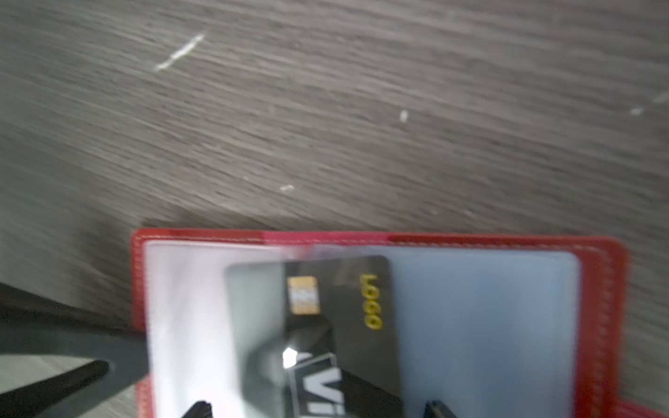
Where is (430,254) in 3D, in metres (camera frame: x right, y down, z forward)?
(0.027, 0.012, 0.089)

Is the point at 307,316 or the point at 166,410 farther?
the point at 166,410

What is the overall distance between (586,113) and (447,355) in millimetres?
69

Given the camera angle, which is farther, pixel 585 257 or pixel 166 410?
pixel 166 410

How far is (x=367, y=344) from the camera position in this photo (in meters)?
0.088

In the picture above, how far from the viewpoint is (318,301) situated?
0.091 metres

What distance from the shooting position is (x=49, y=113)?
5.23 inches

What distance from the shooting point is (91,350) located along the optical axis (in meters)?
0.104

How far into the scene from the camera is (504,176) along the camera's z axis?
8.9cm

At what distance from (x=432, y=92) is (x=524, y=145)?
28mm

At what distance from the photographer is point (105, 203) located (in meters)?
0.127

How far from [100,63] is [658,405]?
8.18 inches

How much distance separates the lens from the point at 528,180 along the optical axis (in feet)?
0.289

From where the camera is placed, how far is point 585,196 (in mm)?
85

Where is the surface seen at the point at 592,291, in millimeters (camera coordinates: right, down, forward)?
(66, 20, 83)

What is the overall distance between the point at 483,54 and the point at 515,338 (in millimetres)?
72

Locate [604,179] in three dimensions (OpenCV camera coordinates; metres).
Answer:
(0.068, -0.006, 0.084)

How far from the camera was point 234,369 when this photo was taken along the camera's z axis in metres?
0.102

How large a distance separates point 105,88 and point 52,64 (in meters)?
0.030

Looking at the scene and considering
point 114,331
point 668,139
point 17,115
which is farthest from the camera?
point 17,115

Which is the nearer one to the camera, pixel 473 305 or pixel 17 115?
pixel 473 305

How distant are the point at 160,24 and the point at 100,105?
0.130ft

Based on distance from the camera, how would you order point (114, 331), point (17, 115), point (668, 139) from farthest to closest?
1. point (17, 115)
2. point (114, 331)
3. point (668, 139)
